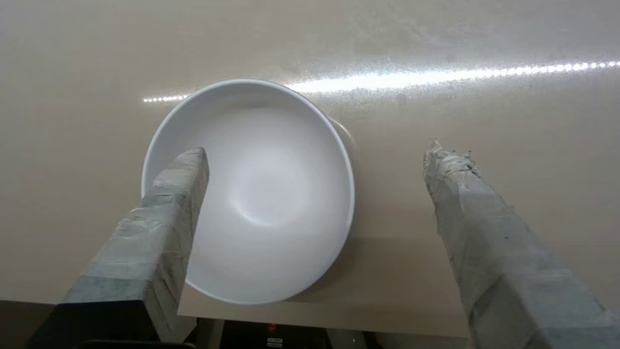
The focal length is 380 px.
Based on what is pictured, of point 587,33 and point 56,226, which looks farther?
point 56,226

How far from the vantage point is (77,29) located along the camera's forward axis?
0.27 meters

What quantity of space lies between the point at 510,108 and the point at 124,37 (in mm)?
260

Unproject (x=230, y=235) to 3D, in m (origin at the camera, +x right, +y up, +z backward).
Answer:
(-0.050, -0.038, -0.233)

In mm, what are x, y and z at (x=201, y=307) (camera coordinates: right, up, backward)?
(-78, -96, -265)

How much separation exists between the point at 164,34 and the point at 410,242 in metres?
0.22

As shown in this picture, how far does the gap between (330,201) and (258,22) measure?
12.7cm

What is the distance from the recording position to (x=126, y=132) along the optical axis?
26.9 cm

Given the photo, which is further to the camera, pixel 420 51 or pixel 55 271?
pixel 55 271

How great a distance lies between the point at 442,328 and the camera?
23.6cm

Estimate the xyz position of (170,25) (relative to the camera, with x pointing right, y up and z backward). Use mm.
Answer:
(-98, 104, -260)

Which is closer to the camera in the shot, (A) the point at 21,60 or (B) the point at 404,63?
(B) the point at 404,63

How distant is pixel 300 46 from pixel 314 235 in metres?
0.12

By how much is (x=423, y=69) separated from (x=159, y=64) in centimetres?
17.8

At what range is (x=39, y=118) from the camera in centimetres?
28.3

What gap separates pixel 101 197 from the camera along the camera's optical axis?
0.902ft

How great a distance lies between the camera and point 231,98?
206 mm

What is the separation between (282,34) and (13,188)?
249 mm

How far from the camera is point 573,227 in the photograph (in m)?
0.22

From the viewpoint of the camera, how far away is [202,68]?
0.26 meters

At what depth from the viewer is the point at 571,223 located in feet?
0.72
